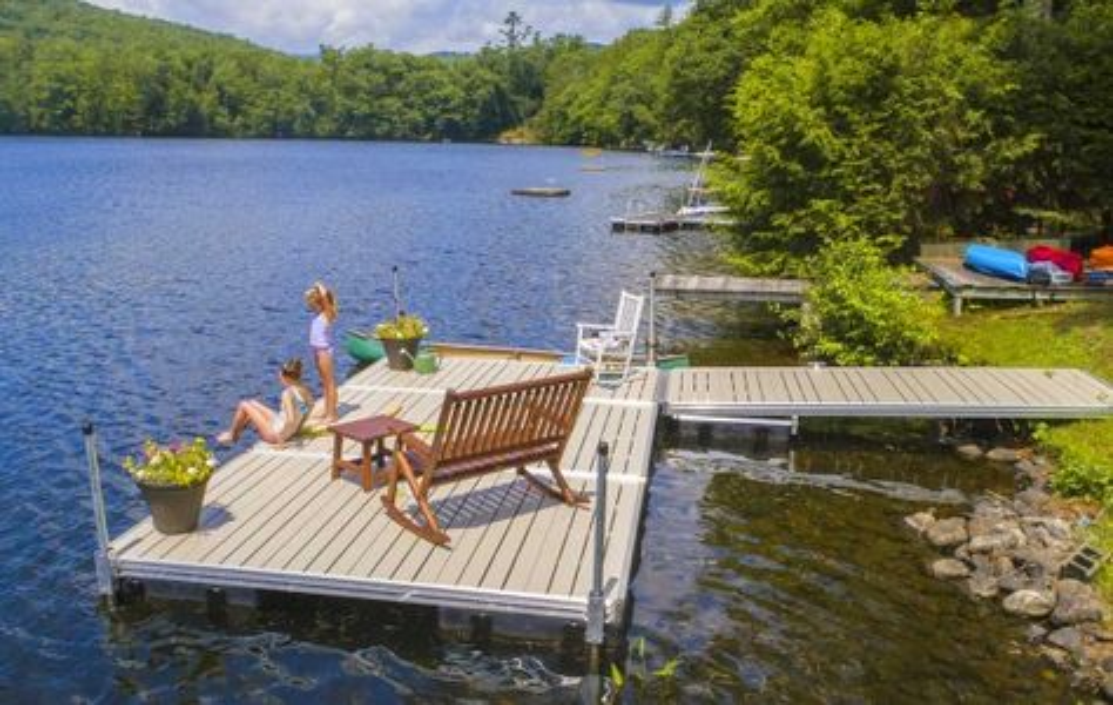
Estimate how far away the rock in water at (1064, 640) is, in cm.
1018.4
